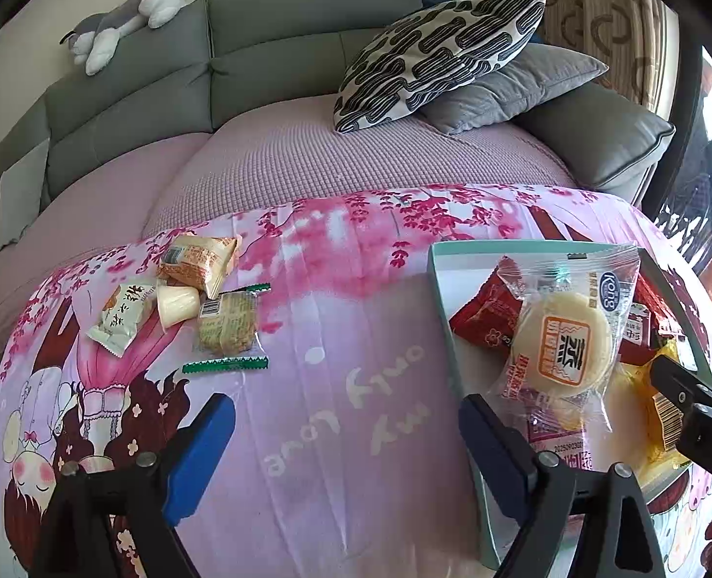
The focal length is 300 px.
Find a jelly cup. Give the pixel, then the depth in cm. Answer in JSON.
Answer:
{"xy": [178, 304], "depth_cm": 22.0}

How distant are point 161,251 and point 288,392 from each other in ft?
0.80

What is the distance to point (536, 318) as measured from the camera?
126mm

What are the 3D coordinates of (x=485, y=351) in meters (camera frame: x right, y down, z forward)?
(0.093, 0.043, 0.197)

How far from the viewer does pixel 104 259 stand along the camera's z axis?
0.31 metres

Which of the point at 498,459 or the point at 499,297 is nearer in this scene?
the point at 498,459

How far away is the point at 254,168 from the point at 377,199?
0.20 meters

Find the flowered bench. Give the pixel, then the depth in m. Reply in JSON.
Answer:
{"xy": [327, 331], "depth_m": 0.220}

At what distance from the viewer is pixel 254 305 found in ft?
0.72

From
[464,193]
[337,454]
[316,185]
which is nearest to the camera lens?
[337,454]

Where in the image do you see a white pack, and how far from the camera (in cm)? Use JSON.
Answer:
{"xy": [124, 319], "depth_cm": 22.0}

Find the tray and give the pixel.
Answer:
[444,292]

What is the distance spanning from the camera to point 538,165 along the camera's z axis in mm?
401

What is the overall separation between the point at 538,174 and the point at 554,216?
0.472 feet

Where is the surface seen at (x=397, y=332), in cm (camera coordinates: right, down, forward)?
(3.0, 3.1, 21.7)

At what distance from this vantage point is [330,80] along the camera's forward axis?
685mm

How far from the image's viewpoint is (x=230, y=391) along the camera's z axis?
7.46 inches

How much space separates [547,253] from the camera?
0.24 metres

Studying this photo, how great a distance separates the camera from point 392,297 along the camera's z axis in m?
0.24

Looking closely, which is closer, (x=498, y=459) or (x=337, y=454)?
(x=498, y=459)

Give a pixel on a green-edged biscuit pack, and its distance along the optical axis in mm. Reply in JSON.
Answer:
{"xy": [226, 329], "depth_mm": 203}

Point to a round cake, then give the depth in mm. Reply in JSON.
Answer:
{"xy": [564, 346], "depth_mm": 112}

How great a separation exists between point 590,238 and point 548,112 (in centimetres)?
32.6
